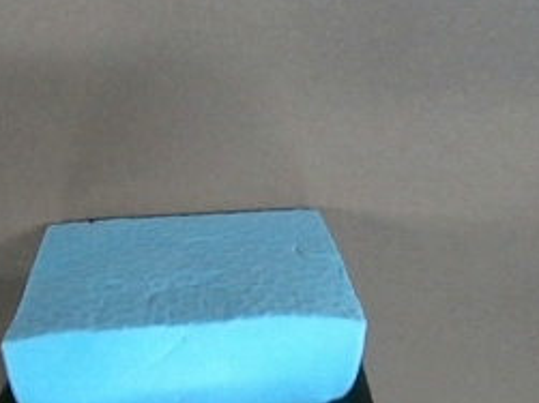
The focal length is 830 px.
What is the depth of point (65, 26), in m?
0.182
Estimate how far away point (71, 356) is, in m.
0.125
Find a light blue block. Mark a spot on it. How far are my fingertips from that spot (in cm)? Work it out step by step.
Where the fingertips would meet: pixel (190, 384), depth: about 16.4 cm
Light blue block: pixel (181, 348), depth: about 12.6 cm
Forward = object depth - fingertip depth = 12.6 - 16.4 = -3.8 cm
Right of the fingertips: about 0.1 cm
Down from the fingertips: about -1.9 cm
Distance = sqrt(forward^2 + right^2 + down^2) = sqrt((-3.8)^2 + 0.1^2 + (-1.9)^2) = 4.2 cm
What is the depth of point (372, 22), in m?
0.185
